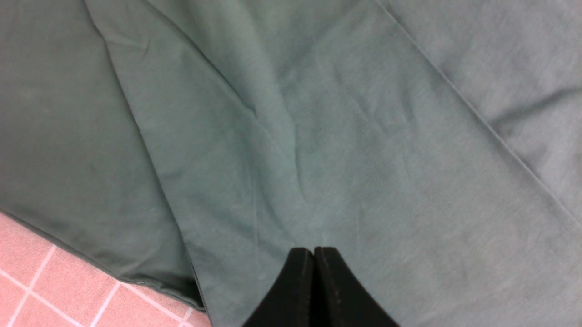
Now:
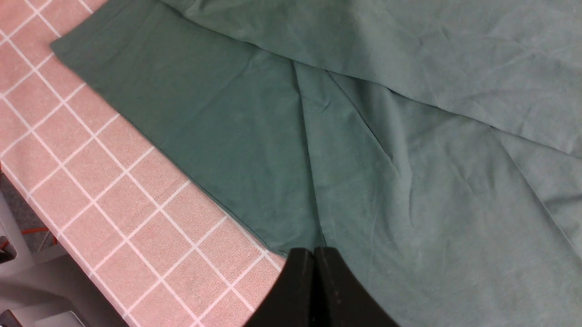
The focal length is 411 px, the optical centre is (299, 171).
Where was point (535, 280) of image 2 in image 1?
[490, 239]
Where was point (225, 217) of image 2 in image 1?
[54, 245]
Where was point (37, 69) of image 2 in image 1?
out of view
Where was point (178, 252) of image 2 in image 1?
[11, 302]
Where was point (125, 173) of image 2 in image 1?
out of view
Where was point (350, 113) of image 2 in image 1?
[182, 51]
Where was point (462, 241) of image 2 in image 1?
[380, 206]
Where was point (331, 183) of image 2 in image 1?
[182, 165]
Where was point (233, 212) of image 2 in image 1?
[58, 239]
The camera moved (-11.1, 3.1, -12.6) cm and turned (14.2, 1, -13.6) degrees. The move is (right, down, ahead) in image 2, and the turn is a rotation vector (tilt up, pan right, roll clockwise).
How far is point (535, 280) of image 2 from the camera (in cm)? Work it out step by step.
Same point in image 1: (490, 239)
Lens distortion: small
With the camera's turn undone = (490, 239) rotated by (-14.2, -1, 13.6) degrees = (462, 396)
Parallax in y = 396 - 280 = 116 px
Pixels from centre = 396 - 171 = 225 px
Depth = (focal length * move down - pixels from centre * move ahead) / parallax = (411 * 3.1 - 225 * (-12.6)) / 116 = (1274.1 - (-2835)) / 116 = 4109.1 / 116 = 35.4 cm
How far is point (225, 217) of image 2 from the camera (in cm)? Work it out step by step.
Same point in image 1: (54, 245)
Lens distortion: small
With the camera's turn undone = (54, 245) rotated by (-14.2, -1, 13.6) degrees = (5, 290)
Parallax in x = 5 - 225 = -220 px
Pixels from centre = 5 - 299 = -294 px
Depth = (focal length * move right - pixels from centre * move ahead) / parallax = (411 * (-11.1) - (-294) * (-12.6)) / (-220) = (-4562.1 - 3704.4) / (-220) = -8266.5 / (-220) = 37.6 cm
